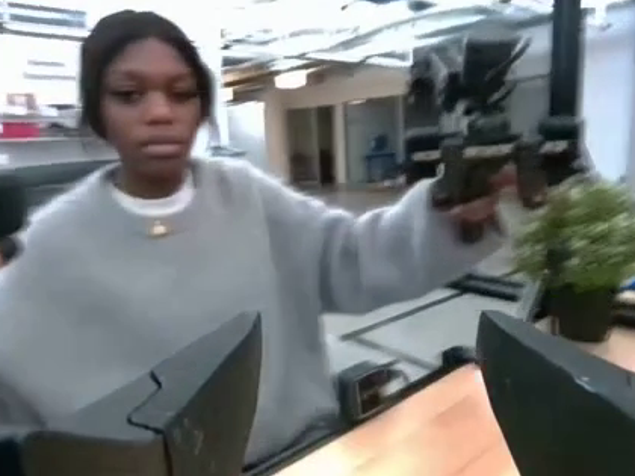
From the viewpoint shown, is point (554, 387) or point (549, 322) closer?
point (554, 387)

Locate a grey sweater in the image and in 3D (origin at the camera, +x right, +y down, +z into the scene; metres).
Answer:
[182, 304], at (-0.143, 0.070, 0.516)

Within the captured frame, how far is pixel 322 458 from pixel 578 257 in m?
0.40

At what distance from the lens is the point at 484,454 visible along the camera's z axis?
0.45 meters

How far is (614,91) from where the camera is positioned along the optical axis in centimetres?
404.1

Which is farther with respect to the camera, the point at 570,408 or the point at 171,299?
the point at 171,299

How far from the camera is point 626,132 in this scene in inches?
157.35

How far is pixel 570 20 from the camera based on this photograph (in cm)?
71.8

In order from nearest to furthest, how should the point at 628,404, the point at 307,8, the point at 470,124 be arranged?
the point at 628,404
the point at 470,124
the point at 307,8

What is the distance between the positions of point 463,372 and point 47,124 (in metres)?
4.46

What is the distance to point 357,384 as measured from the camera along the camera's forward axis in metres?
0.50

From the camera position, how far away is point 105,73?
1.706 ft

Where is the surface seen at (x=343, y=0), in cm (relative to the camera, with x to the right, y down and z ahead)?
(23.5, -210.9, 436.0)

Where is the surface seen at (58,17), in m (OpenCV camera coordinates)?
(-2.176, -1.853, 4.107)

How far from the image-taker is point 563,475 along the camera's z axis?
0.242 feet

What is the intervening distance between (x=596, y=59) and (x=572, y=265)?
4.40 metres

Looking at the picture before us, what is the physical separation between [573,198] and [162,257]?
51.7cm

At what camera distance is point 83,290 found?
480 mm
